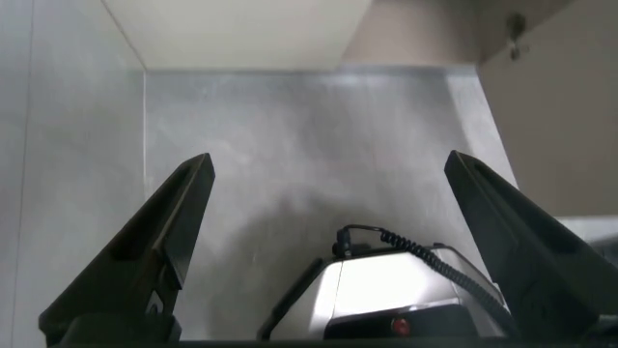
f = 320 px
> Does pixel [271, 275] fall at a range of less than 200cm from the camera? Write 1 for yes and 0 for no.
1
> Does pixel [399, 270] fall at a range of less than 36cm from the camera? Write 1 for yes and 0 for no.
0
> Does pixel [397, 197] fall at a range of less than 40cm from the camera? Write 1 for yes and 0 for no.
0
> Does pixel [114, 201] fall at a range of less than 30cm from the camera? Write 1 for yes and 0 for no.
0
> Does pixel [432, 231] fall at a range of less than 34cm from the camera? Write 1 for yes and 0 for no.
0
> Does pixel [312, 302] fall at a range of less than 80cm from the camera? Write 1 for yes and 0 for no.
1
